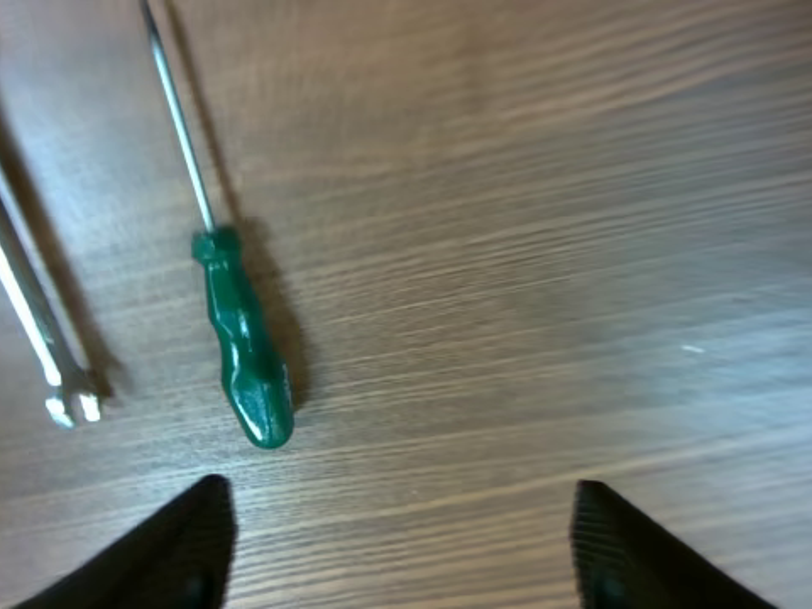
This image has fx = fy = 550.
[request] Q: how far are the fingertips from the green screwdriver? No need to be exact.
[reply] Distance from the claw tips to the green screwdriver is estimated at 9 centimeters.
